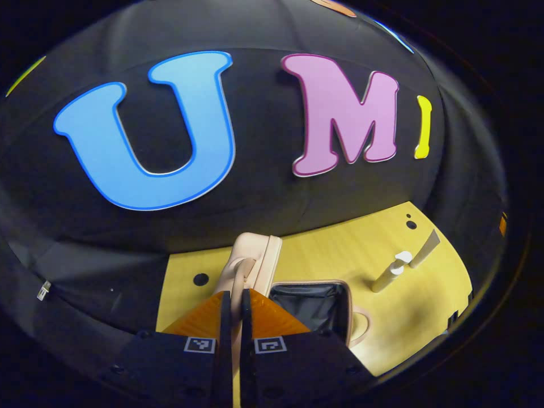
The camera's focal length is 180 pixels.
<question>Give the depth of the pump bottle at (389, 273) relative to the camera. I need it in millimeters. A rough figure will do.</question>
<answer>372</answer>
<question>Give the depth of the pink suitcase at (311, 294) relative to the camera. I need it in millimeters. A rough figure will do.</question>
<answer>425</answer>
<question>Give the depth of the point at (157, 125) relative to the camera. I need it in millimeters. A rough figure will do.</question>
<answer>237</answer>
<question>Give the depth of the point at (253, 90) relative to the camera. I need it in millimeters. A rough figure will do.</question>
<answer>250</answer>
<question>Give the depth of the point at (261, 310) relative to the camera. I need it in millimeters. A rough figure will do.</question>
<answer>99</answer>
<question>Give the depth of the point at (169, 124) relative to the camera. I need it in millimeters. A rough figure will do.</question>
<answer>244</answer>
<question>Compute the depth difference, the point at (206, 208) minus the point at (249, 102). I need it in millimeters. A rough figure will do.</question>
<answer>141</answer>
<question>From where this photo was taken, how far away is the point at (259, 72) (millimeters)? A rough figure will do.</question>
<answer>228</answer>
